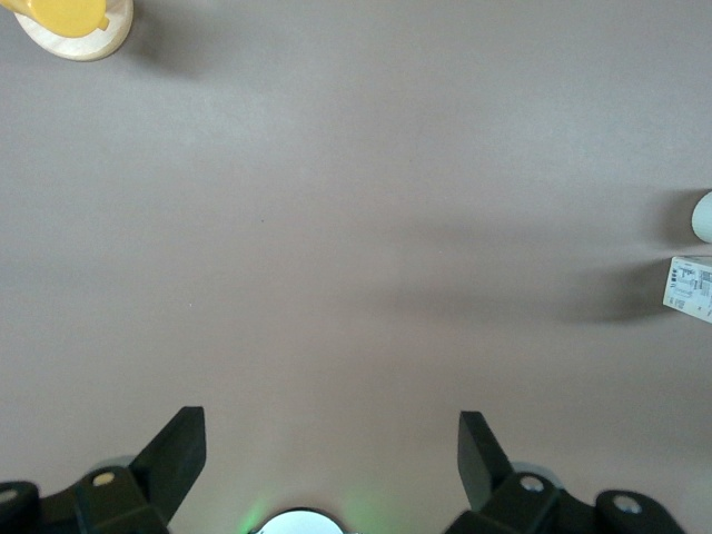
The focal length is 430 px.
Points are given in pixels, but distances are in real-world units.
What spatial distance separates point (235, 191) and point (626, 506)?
535mm

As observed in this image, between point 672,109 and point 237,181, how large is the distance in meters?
0.570

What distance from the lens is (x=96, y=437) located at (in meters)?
0.636

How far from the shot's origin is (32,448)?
2.086 feet

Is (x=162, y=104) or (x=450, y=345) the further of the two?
(x=450, y=345)

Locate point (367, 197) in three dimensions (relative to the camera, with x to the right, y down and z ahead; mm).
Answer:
(11, -97, 565)

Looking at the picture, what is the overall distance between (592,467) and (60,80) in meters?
0.929

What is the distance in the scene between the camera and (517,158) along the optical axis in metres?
0.561

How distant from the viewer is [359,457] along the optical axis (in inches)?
26.08

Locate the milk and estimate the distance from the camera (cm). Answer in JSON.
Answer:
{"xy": [690, 288], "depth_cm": 57.4}

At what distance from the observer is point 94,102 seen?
523 mm

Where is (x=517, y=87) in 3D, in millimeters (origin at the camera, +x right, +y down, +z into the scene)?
(199, -232, 539)

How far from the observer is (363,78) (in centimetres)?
52.9

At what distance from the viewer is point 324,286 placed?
0.593 meters

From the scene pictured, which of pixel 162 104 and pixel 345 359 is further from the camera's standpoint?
pixel 345 359

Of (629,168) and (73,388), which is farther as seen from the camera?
(73,388)

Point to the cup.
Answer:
[703, 216]

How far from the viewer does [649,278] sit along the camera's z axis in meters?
0.609

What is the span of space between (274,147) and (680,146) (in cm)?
53.2
